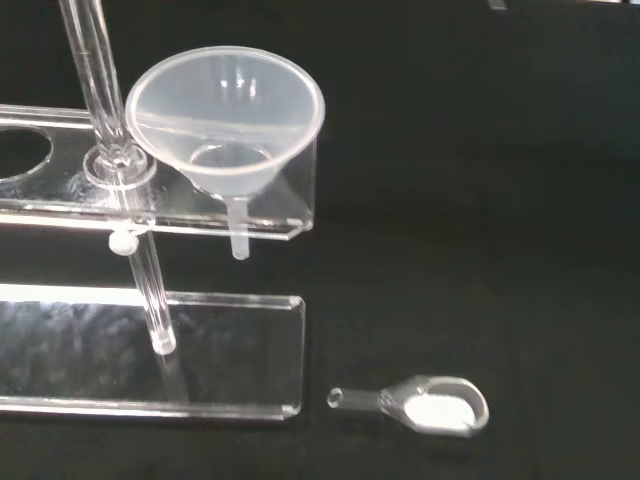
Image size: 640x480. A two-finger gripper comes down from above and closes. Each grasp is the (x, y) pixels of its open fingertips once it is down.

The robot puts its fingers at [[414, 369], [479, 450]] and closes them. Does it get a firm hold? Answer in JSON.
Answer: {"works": true}

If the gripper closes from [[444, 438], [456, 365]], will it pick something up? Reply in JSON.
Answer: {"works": true}

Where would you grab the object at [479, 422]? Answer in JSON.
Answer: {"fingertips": [[430, 427], [444, 369]]}

